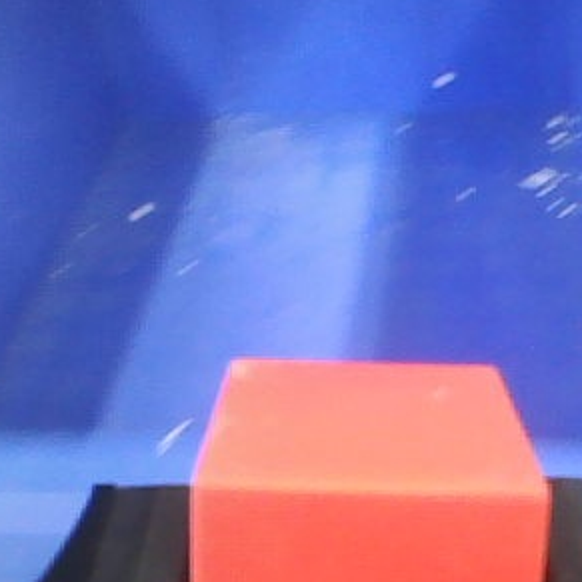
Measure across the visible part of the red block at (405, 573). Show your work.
Real span ~ 3.4 cm
Edges: (191, 568), (545, 577)
Apparent span = sqrt((545 - 191)**2 + (577 - 568)**2) = 354 px
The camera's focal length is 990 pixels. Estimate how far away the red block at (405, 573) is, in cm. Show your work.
Depth = focal length * real span / apparent span = 990 * 3.4 / 354 = 9.5 cm
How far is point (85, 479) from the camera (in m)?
0.26
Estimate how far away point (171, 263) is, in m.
0.59
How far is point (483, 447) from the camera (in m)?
0.10
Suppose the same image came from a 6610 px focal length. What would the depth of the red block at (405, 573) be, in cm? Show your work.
Depth = focal length * real span / apparent span = 6610 * 3.4 / 354 = 63.5 cm
